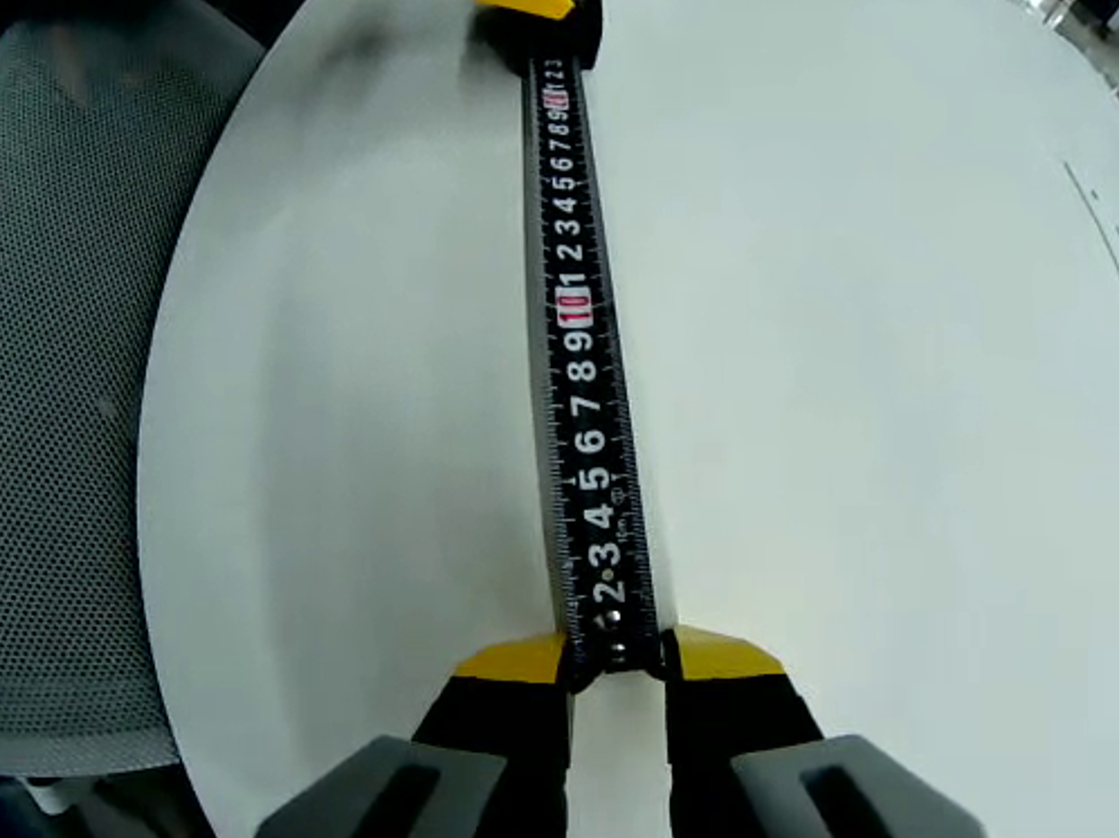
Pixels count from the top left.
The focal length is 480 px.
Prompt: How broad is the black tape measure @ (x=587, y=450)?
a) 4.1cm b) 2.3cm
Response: b) 2.3cm

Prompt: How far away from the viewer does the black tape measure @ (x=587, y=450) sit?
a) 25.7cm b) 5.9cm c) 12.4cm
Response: c) 12.4cm

